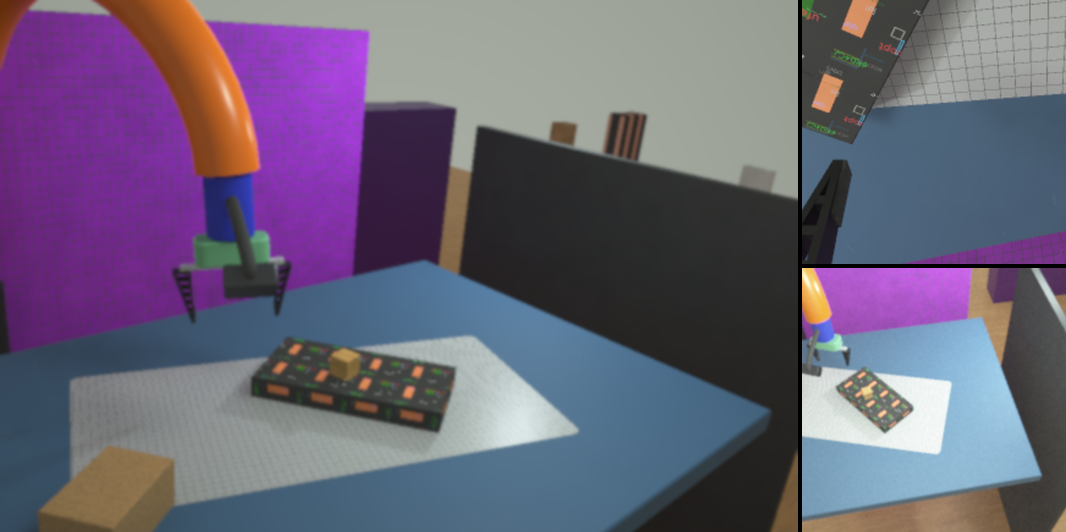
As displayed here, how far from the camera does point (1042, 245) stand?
0.536 meters

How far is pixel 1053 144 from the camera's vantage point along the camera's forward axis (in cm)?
23.1

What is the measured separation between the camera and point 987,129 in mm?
225

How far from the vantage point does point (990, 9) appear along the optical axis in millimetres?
165

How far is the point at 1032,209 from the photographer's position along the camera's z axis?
0.937 ft

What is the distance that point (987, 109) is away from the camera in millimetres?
213

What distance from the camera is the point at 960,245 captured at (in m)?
0.333

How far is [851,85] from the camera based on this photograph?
17.3 centimetres

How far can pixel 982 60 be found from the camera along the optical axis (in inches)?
7.37
